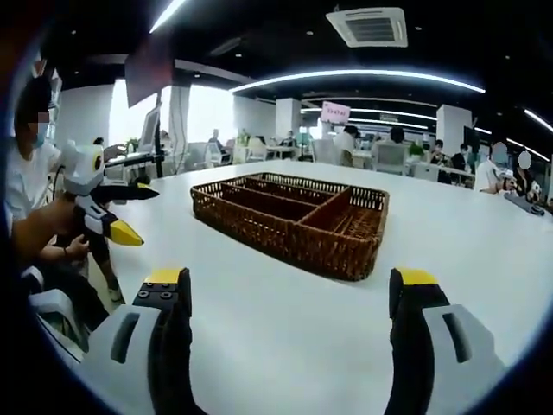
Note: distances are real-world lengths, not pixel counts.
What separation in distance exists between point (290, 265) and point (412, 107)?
18.678 feet

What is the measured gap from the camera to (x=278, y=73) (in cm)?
396.3

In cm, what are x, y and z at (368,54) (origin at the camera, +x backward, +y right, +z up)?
(-231.8, 146.6, 247.2)

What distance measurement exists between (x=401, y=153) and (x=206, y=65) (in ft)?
14.356

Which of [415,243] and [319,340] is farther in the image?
[415,243]

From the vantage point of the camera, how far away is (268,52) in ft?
9.684

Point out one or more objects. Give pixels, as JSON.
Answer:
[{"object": "tray", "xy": [294, 217]}]

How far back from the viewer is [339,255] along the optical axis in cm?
18.2

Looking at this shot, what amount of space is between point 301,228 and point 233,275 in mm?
95

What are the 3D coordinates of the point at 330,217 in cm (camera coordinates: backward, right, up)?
(-31.3, 7.8, -4.3)

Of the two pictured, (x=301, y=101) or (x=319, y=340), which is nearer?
(x=319, y=340)

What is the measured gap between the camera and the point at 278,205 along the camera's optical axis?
31.9 centimetres

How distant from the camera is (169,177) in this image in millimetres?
706

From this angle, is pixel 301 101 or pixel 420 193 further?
pixel 301 101

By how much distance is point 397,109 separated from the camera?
415.1 centimetres

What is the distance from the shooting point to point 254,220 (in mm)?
240

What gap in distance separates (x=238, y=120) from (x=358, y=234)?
216.76 inches

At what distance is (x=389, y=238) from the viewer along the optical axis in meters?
0.270
